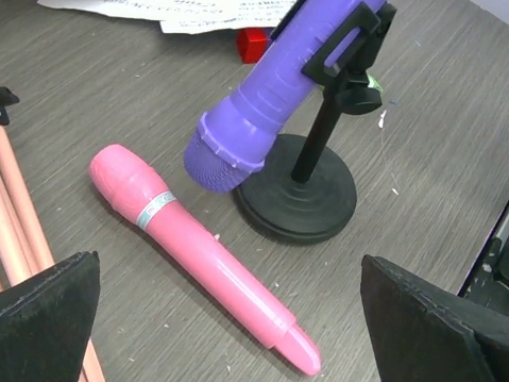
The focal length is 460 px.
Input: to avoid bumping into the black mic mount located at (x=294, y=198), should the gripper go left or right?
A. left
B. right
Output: A. left
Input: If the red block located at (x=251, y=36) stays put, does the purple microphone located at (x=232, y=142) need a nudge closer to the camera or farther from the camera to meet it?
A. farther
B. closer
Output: A. farther
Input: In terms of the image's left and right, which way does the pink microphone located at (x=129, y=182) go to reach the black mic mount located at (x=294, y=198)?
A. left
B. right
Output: B. right
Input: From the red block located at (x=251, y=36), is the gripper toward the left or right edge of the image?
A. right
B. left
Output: B. left
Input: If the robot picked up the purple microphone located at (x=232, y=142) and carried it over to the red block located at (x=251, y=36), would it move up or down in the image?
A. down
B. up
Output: B. up
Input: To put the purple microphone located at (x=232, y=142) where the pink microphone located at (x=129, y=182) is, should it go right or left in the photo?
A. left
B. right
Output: A. left
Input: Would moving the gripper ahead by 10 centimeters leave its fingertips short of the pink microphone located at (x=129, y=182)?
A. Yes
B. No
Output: A. Yes
